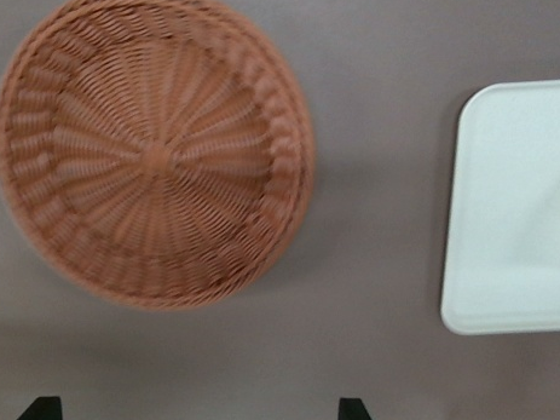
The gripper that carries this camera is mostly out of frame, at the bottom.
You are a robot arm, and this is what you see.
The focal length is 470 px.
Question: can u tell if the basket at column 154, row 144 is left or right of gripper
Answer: left

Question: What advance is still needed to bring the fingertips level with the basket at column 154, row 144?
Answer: 32.1 cm

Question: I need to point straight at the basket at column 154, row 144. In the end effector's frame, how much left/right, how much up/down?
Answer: left 7.0 cm, up 10.9 cm

